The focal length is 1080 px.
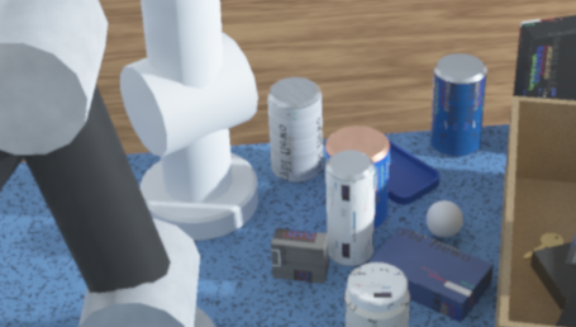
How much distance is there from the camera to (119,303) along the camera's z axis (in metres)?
0.999

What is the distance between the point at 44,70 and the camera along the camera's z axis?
2.762ft

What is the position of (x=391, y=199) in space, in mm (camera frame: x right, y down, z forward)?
(128, 45, 1338)

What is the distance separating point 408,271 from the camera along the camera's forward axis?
3.920 ft

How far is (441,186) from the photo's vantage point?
1356 mm

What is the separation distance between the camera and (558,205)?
51.76 inches

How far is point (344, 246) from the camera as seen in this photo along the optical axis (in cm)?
122.6

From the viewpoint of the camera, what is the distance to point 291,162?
134.9cm

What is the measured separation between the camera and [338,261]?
1.245m

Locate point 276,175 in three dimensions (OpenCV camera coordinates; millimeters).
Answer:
(-15, 15, 1378)

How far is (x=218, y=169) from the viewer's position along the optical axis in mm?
1277

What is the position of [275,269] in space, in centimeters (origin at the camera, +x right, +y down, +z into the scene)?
(-1.4, 12.0, 122.8)
